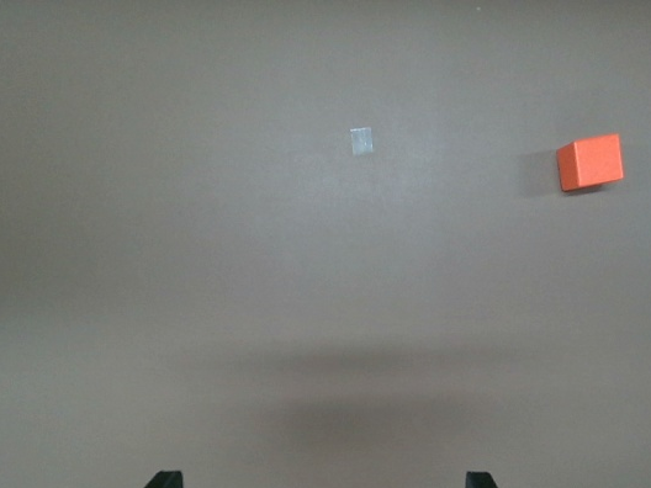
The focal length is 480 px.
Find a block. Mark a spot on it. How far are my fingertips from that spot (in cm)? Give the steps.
Where the fingertips would meet: at (326, 481), depth ~ 16.4 cm
Block: at (589, 160), depth ~ 52.1 cm
Ahead = object depth - fingertip depth = 52.1 - 16.4 = 35.7 cm
Right of the fingertips ~ 26.6 cm
Down from the fingertips ~ -21.6 cm
Total distance = sqrt(ahead**2 + right**2 + down**2) = sqrt(35.7**2 + 26.6**2 + (-21.6)**2) = 49.5 cm
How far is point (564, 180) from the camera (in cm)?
55.9
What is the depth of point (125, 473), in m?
0.632
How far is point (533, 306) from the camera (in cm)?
58.6
